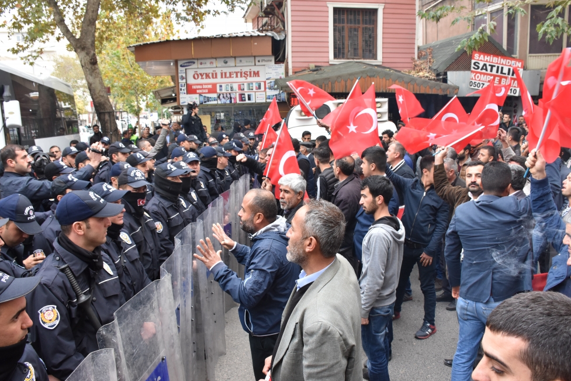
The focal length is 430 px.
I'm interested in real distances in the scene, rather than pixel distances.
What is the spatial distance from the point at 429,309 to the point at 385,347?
1.44 meters

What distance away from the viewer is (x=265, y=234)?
3272 mm

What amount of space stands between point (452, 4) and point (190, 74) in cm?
1291

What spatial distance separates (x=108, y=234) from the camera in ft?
11.2

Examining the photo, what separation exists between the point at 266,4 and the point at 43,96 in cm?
1135

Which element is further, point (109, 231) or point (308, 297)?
point (109, 231)

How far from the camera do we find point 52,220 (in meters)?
4.18

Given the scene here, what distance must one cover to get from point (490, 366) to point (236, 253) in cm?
249

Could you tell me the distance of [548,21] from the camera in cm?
917

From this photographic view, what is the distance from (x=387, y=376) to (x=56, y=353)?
8.71 ft

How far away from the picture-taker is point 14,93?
36.9 feet

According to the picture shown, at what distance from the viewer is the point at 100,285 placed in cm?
288

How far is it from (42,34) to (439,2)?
1759 cm

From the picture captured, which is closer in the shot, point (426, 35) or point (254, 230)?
point (254, 230)

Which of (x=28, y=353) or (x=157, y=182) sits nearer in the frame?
(x=28, y=353)

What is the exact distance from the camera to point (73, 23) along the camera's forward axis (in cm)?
1377

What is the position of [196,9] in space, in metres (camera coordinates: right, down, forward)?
(-2.98, -6.06, 14.51)

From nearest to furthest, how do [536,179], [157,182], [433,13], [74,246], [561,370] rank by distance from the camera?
1. [561,370]
2. [74,246]
3. [536,179]
4. [157,182]
5. [433,13]

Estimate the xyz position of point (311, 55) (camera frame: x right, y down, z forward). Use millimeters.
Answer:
(1040, -5354, 17138)

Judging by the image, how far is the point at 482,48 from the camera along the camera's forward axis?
18174 mm

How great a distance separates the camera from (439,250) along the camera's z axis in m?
6.24

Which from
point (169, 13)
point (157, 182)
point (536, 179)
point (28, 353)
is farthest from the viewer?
point (169, 13)

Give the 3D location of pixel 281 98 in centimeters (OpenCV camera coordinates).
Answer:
(-14, -369, 1734)
